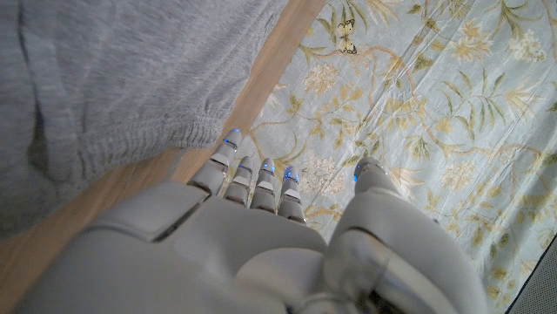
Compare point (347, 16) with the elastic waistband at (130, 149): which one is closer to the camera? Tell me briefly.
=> The elastic waistband at (130, 149), it seems.
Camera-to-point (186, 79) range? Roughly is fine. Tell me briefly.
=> I'd say 0.16 metres.
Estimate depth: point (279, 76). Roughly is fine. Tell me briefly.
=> Roughly 0.50 metres from the viewpoint.
